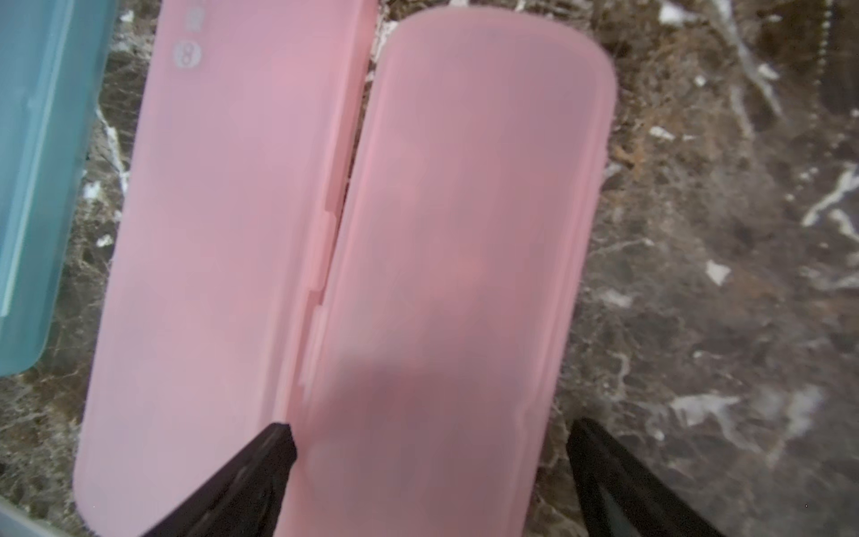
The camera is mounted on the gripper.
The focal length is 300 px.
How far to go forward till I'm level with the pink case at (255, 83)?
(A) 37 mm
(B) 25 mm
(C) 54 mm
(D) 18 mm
(C) 54 mm
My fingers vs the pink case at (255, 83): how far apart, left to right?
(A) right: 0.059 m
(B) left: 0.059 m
(B) left: 0.059 m
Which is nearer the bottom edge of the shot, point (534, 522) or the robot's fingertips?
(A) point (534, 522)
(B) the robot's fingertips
(A) point (534, 522)
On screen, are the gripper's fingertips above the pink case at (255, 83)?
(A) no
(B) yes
(A) no
